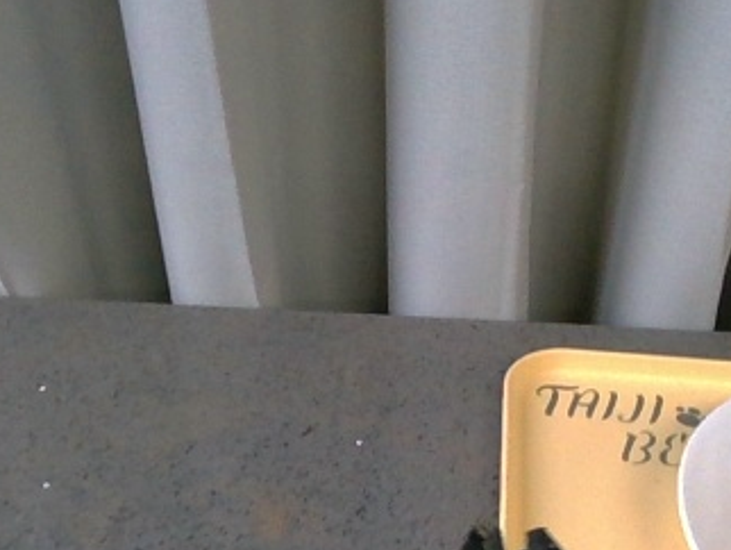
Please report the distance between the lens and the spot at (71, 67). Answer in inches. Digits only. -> 19.9
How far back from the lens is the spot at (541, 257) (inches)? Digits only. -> 20.6
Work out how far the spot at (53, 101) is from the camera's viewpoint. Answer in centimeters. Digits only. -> 51.0
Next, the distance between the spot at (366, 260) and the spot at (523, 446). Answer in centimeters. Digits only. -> 16.9
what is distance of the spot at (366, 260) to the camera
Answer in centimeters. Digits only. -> 55.2
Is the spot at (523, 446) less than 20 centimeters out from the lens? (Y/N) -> N
